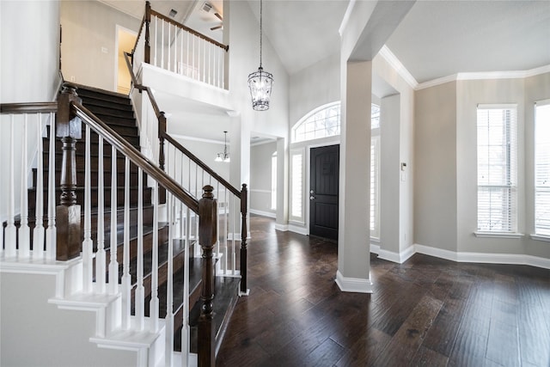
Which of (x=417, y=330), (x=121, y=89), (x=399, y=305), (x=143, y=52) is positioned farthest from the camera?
(x=121, y=89)

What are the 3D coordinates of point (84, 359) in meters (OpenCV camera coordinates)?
(-0.99, 0.92, 1.12)

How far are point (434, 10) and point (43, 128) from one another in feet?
14.4

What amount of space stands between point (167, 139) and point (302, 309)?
93.7 inches

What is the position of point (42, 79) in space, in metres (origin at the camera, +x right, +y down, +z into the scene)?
(-2.43, -1.09, 2.24)

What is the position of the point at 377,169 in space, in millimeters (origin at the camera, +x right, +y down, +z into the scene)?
(1789, -239, 3734)

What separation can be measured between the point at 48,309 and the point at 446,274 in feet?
12.9

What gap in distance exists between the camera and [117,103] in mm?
3496

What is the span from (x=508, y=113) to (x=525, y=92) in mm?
341

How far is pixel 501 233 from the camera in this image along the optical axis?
10.8ft

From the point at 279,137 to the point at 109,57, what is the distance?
4666mm

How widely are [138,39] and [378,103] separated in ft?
14.3

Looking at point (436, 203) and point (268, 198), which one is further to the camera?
point (268, 198)

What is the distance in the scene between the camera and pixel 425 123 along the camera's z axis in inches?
143

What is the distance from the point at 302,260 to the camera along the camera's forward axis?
3.33 m

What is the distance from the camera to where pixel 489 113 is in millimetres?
3348

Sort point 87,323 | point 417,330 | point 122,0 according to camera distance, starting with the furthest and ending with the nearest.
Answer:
point 122,0 > point 417,330 > point 87,323

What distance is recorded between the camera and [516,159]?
321 cm

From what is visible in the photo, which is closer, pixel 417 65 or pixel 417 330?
pixel 417 330

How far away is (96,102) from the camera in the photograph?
3225 millimetres

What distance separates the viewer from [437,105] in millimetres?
3523

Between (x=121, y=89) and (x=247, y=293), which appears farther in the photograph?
(x=121, y=89)

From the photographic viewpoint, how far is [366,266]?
7.95 ft
